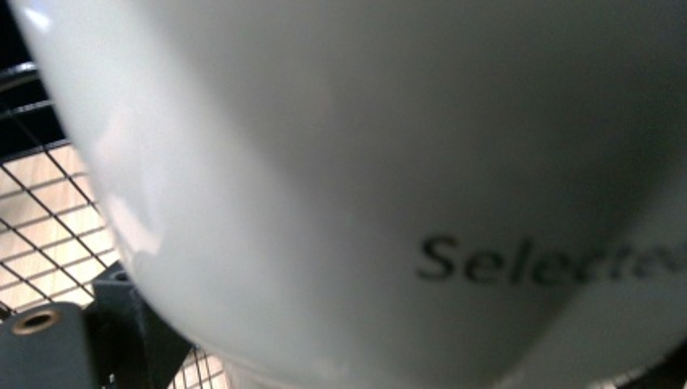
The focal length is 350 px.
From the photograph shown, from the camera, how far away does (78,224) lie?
29.8 cm

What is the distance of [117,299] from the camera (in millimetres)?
70

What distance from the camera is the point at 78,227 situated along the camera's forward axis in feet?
0.967

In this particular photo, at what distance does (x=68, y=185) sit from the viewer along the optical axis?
344 mm

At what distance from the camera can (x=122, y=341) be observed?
0.235 ft
